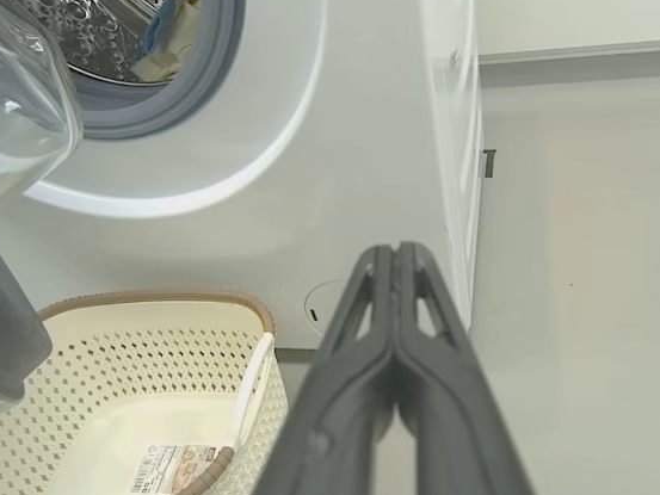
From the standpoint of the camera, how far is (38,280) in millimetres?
695

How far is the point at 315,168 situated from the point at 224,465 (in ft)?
0.759

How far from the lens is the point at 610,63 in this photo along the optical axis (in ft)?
3.472

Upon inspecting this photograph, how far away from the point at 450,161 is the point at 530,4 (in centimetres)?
66.2

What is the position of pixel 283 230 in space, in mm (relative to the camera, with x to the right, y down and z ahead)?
(-42, -17, 544)

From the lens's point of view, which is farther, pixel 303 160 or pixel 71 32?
pixel 71 32

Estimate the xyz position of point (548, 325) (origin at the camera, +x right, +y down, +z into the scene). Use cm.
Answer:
(24.4, 8.7, 65.4)

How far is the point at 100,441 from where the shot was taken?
0.668 m

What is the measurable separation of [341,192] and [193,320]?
226mm

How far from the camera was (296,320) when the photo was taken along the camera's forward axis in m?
0.633

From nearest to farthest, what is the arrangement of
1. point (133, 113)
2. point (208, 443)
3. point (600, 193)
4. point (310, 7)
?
point (310, 7)
point (133, 113)
point (208, 443)
point (600, 193)

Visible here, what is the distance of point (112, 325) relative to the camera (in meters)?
0.650

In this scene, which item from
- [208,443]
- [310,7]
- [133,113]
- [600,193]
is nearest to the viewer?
[310,7]

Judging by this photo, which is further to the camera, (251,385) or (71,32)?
(71,32)

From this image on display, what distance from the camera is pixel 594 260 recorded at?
0.712 m

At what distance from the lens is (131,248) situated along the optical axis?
2.015ft

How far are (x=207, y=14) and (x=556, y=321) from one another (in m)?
0.485

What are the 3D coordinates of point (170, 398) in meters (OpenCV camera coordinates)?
(-0.172, 0.162, 0.684)

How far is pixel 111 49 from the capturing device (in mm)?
722

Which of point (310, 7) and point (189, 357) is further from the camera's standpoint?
point (189, 357)

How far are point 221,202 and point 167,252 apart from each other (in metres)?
0.100

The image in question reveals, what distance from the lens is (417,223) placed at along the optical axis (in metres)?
0.500

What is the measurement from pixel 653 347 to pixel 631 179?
12.25 inches
